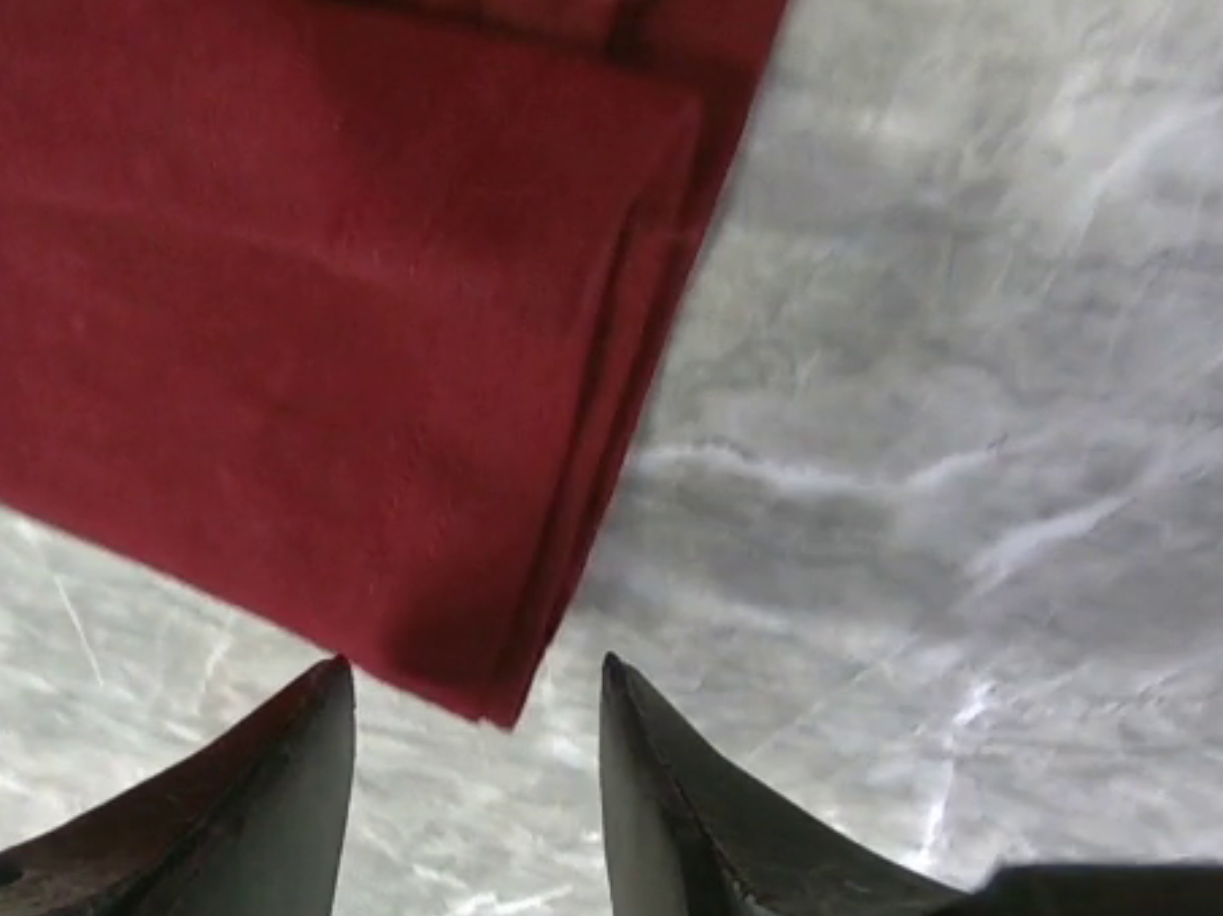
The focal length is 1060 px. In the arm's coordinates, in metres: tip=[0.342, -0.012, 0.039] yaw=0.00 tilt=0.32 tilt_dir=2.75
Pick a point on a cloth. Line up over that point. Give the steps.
Cloth: at (268, 279)
Spot straight below the gripper: (507, 608)
Offset right in the picture: about -0.033 m
Offset up in the picture: about 0.047 m
Picture right, in the arm's axes = (cos(yaw), sin(yaw)) = (cos(0.00), sin(0.00)) = (1.000, 0.000)
Picture up, in the arm's axes = (-sin(yaw), cos(yaw)) = (0.000, 1.000)
Move = offset right * picture right + offset up * picture up = -0.033 * (1.000, 0.000) + 0.047 * (0.000, 1.000) = (-0.033, 0.047) m
New position = tip + move = (0.342, -0.012) + (-0.033, 0.047) = (0.309, 0.035) m
Distance to move = sqrt((-0.033)^2 + 0.047^2) = 0.057 m
Lined up to begin with (within 0.02 m)? 0.057 >= 0.02, so no
